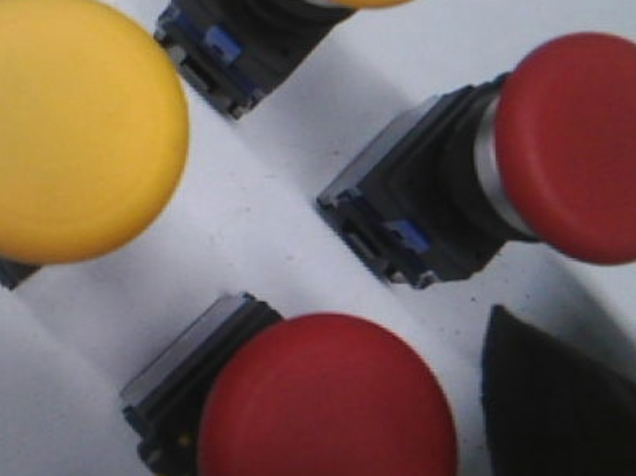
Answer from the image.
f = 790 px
If someone named the wrong side of the red button seen at column 328, row 439 for the yellow button seen at column 47, row 126 from the camera's view, which side would the error say: right or left? right
If the red button seen at column 328, row 439 is pushed straight away from the yellow button seen at column 47, row 126, which way does the red button seen at column 328, row 439 slide in the image, right or left? right
